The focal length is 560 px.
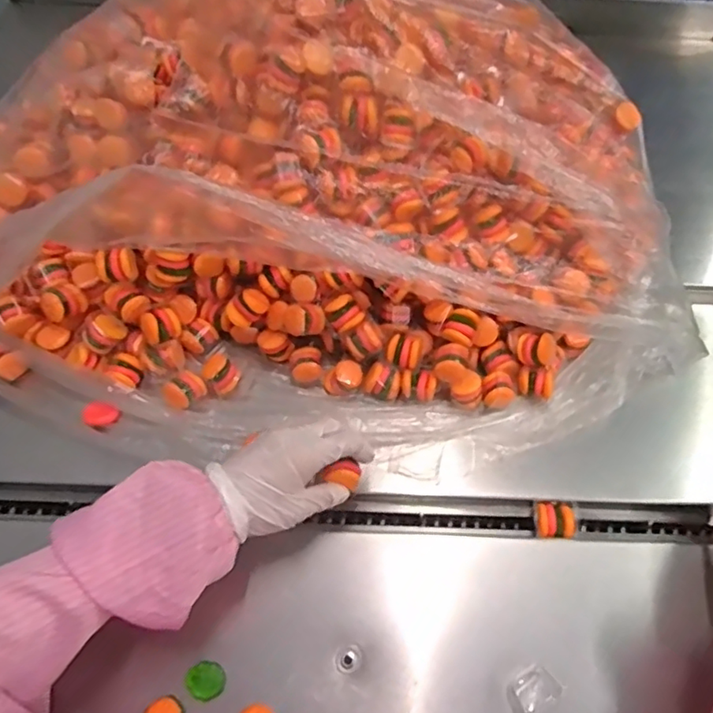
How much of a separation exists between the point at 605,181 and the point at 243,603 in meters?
0.488

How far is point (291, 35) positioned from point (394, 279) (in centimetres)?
24.5

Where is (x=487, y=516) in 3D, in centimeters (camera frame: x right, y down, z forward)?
(12.5, 15.1, 51.2)

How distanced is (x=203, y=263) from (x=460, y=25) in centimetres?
33.5

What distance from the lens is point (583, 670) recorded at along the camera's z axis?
427mm

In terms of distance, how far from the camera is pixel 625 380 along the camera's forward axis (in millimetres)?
513

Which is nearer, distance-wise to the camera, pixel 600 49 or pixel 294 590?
pixel 294 590

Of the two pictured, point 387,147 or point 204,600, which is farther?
point 387,147

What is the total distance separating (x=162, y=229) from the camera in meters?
0.508

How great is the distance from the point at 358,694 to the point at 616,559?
241 millimetres

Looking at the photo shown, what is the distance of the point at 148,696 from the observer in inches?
17.09

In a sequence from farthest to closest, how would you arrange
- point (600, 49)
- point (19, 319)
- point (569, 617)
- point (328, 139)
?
1. point (600, 49)
2. point (19, 319)
3. point (328, 139)
4. point (569, 617)

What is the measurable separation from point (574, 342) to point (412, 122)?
263mm

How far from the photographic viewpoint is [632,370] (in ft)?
1.675

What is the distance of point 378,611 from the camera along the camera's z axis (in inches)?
17.58

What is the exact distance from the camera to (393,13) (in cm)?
52.1

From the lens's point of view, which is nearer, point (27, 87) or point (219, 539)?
point (219, 539)

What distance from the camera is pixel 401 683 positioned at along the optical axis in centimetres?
42.2

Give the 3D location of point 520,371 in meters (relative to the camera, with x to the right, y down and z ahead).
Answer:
(0.161, 0.015, 0.524)

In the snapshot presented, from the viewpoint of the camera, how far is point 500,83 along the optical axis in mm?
520

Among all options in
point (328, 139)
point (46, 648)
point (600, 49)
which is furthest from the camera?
point (600, 49)

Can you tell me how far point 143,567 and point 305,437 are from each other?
0.131 meters

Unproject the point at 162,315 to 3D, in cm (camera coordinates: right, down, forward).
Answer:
(-17.8, -3.7, 54.7)
